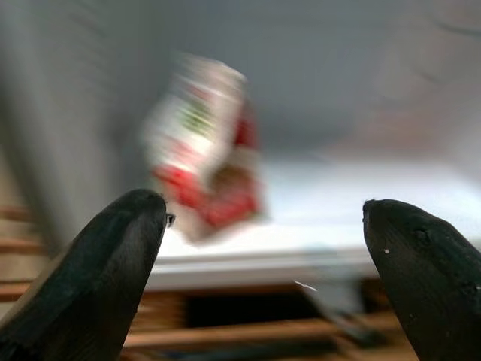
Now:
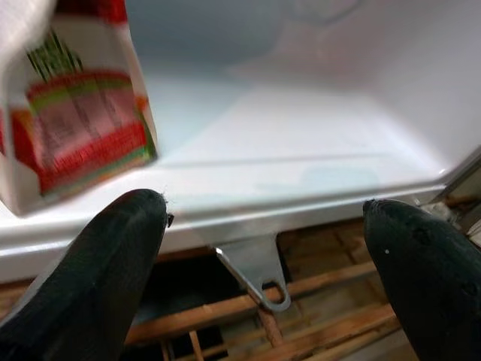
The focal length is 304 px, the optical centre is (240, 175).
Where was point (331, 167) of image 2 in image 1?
hidden
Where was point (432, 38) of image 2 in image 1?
out of view
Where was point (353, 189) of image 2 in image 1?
hidden
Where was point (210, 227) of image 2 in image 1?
[295, 250]
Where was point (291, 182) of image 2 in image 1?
[358, 224]
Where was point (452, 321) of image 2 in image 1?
on the gripper
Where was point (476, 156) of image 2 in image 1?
out of view
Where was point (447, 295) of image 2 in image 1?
on the gripper
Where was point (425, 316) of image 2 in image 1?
on the gripper
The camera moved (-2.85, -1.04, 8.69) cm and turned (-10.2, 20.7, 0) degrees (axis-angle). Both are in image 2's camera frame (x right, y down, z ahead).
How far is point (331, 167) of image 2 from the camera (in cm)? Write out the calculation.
Same point in image 1: hidden, so can't triangulate
Depth ≈ 20.5 cm
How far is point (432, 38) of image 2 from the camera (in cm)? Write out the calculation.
Same point in image 1: out of view, so can't triangulate
Depth ≈ 24.0 cm
